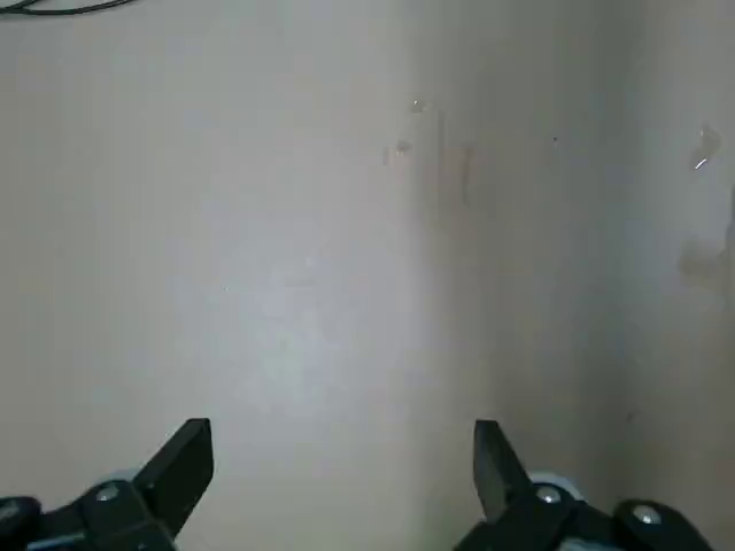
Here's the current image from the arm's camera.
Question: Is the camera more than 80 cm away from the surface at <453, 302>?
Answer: Nope.

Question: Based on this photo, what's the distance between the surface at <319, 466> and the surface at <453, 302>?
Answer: 28.9 cm.

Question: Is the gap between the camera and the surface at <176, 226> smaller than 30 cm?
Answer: Nope.

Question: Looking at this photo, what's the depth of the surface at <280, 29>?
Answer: 52.9 cm.

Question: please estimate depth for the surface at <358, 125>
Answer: 54.6 cm.

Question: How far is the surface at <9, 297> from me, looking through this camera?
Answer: 58.3 cm.

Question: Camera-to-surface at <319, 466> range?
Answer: 61.0 cm.

